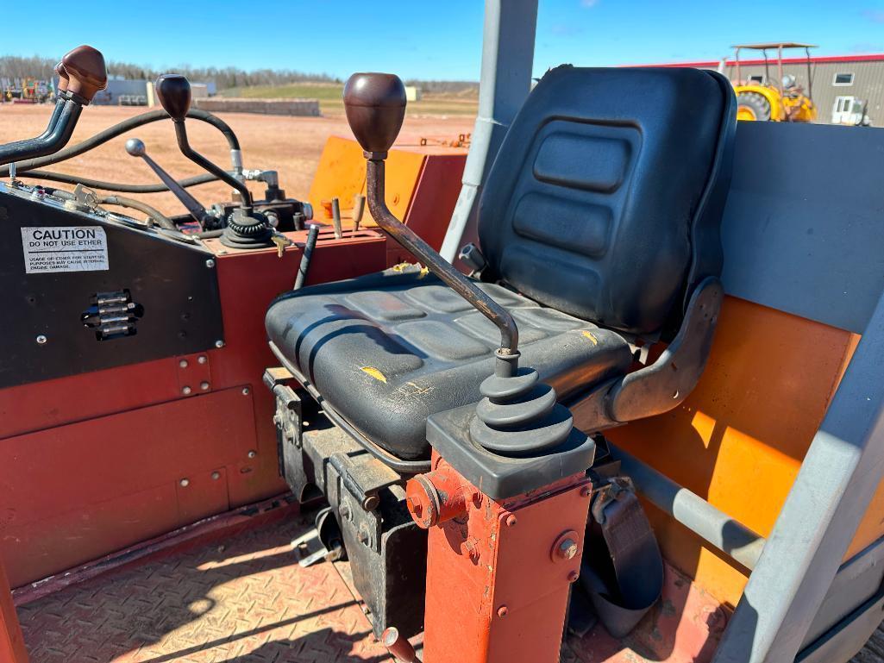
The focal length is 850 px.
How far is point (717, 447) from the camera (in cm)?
126.2
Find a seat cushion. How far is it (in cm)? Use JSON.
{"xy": [423, 349], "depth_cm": 113.7}
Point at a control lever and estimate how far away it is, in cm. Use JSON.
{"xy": [510, 384], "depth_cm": 85.7}
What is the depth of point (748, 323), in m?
1.209
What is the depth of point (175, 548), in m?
1.399
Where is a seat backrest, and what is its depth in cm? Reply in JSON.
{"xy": [611, 193], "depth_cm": 121.8}
